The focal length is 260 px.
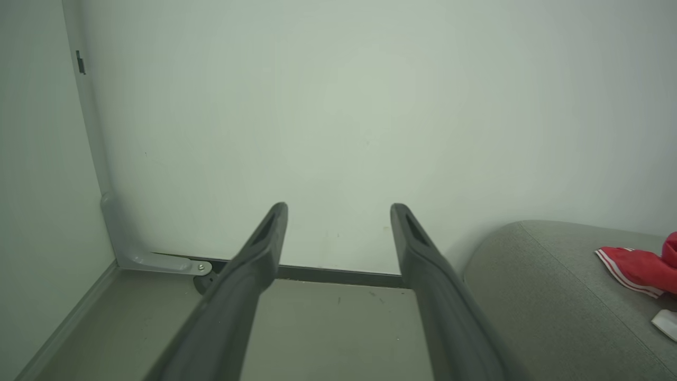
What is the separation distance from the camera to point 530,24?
465 millimetres

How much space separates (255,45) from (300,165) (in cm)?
24.5

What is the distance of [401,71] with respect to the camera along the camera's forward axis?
0.495 meters

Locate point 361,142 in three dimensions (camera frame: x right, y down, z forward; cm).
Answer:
(4.7, -13.2, 56.1)

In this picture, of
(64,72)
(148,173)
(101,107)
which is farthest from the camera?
(148,173)

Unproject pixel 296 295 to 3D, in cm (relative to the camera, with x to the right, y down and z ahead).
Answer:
(-12.2, 25.9, 71.1)

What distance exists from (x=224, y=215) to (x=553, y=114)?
80.0cm

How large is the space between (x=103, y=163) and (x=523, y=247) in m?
0.929

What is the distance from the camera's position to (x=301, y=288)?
73.3cm

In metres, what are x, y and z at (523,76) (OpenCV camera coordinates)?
(0.379, -0.260, 0.515)

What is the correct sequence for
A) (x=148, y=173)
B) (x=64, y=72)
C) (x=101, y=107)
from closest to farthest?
(x=64, y=72)
(x=101, y=107)
(x=148, y=173)

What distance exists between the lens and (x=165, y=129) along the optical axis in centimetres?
51.2

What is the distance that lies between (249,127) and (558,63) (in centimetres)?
65.0

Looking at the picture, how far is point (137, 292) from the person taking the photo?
23.94 inches

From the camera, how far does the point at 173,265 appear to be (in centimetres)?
61.8

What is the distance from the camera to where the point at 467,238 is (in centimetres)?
72.7

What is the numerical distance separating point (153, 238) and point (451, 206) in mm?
776

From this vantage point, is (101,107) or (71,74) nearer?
(71,74)

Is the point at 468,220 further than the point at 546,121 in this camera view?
Yes

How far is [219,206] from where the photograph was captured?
24.06 inches

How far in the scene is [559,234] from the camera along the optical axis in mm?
565

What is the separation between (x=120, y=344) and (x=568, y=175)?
3.660 ft

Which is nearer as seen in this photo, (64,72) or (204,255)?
(64,72)
